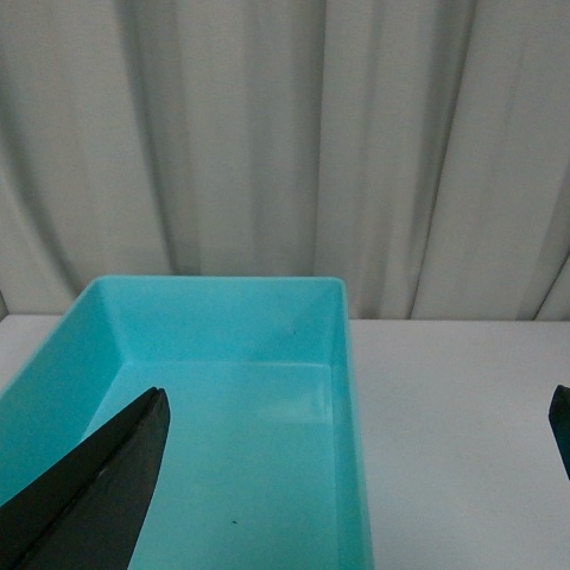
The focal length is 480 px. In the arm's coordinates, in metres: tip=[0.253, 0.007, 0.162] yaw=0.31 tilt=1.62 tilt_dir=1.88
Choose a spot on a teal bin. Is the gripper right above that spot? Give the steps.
Teal bin: pixel (260, 487)
Where the gripper would land: below the picture
Gap right in the picture ≈ -0.041 m
Gap up in the picture ≈ 0.178 m
Picture right, in the arm's axes = (cos(yaw), sin(yaw)) = (cos(0.31), sin(0.31)) = (0.952, 0.305)
Picture up, in the arm's axes = (-sin(yaw), cos(yaw)) = (-0.305, 0.952)
Move = gap right × picture right + gap up × picture up = -0.041 × (0.952, 0.305) + 0.178 × (-0.305, 0.952) = (-0.093, 0.157) m
Target = tip + move = (0.253, 0.007) + (-0.093, 0.157) = (0.160, 0.164) m
Length of the move = √((-0.093)² + 0.157²) = 0.182 m
Lined up (within 0.02 m)? 0.182 ≥ 0.02, so no
